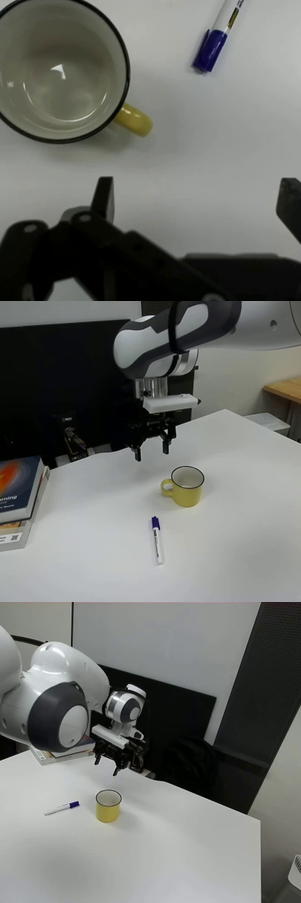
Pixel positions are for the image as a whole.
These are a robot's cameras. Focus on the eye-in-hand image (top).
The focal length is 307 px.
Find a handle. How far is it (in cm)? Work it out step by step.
Pixel: (134, 120)
Opposite edges: (129, 130), (140, 111)
Span in the image = √((140 - 129)² + (130 - 111)²) = 22 px
Physical span ≈ 1.7 cm
Distance from the camera = focal length × physical span / span in the image = 307 × 1.7 / 22 = 23.7 cm
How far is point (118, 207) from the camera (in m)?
0.30
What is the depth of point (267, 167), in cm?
32.3
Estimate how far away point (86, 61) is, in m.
0.27
